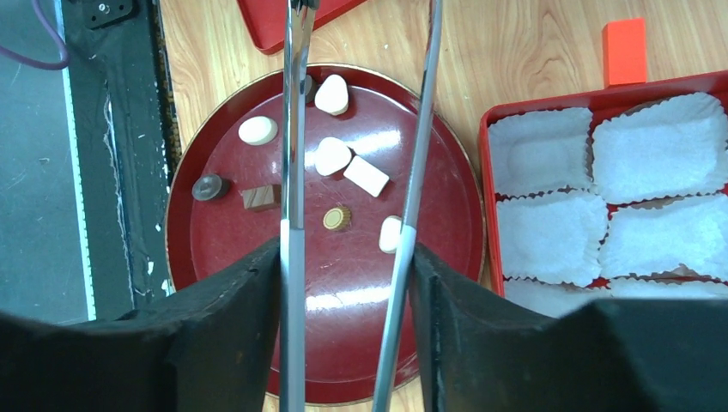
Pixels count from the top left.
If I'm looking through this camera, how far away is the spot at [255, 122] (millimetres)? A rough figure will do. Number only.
355
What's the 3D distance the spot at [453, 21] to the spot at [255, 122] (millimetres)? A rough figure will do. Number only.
204
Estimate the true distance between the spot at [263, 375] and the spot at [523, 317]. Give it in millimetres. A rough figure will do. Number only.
85
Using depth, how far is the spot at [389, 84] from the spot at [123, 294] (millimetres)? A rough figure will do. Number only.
361
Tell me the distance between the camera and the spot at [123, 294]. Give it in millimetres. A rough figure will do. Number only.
402
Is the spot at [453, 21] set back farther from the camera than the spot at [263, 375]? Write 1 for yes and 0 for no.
1
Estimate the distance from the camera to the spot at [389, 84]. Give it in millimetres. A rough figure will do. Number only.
317
